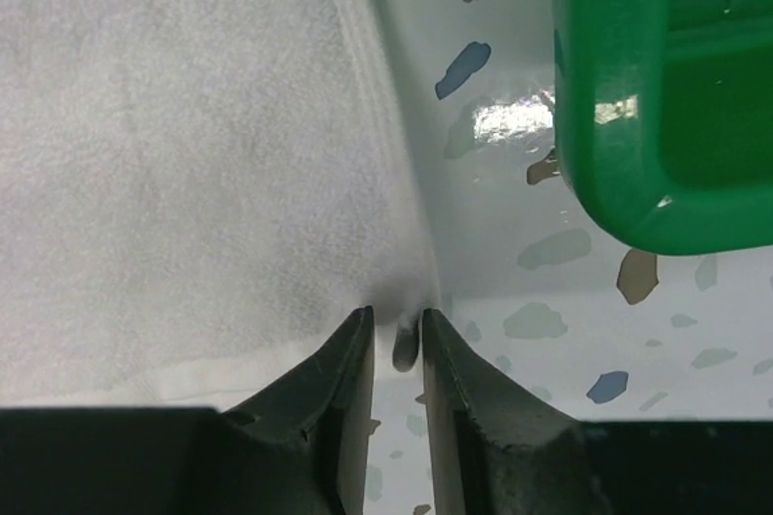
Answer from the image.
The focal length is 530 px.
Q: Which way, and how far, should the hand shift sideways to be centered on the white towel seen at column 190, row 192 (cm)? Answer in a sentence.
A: Relative to the jaws, the side-to-side position of the white towel seen at column 190, row 192 is 5.3 cm to the left.
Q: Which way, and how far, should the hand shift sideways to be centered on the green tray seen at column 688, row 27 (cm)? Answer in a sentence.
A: Relative to the jaws, the side-to-side position of the green tray seen at column 688, row 27 is 6.6 cm to the right.
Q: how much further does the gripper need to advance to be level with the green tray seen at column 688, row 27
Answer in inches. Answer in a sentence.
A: Measured along the approach axis, the fingertips are short of the green tray seen at column 688, row 27 by 1.3 in.
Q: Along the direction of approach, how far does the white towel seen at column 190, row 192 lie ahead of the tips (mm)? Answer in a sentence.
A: For the fingertips to be even with the white towel seen at column 190, row 192, the arm must advance 19 mm.
